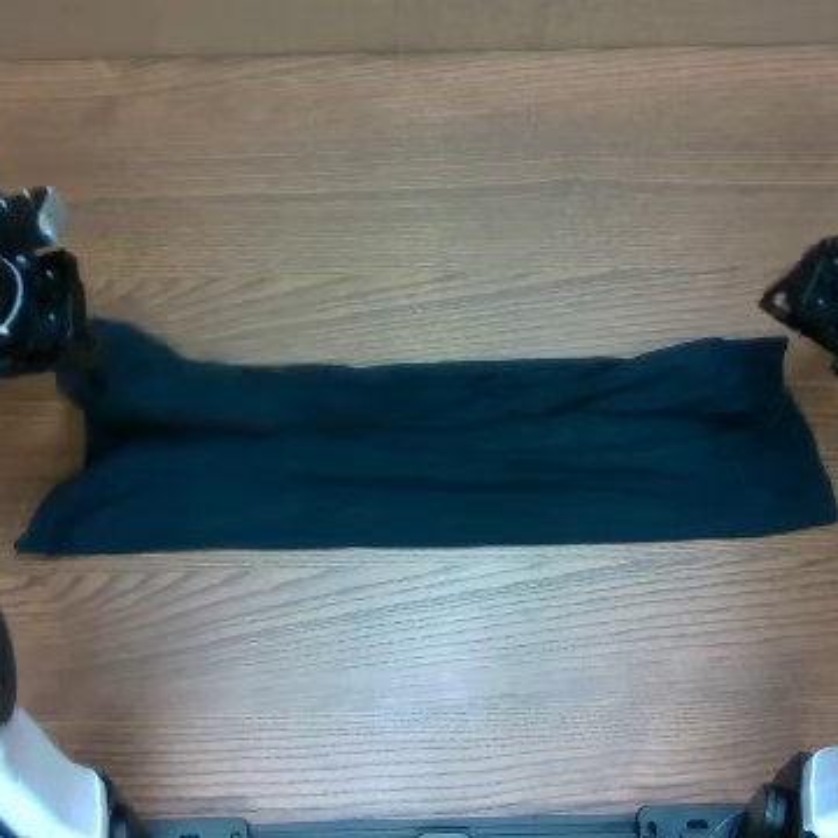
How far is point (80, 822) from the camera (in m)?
0.648
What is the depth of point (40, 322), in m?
0.697
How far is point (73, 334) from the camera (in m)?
0.688
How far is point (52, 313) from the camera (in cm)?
69.6
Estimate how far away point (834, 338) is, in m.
0.782
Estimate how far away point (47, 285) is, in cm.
70.3
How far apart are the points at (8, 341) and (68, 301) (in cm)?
4.6
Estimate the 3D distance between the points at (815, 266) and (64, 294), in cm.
53.0
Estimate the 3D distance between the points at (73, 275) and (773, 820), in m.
0.584
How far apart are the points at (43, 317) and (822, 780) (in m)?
0.578
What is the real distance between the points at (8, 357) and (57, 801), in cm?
28.2
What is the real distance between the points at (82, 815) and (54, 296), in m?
0.329
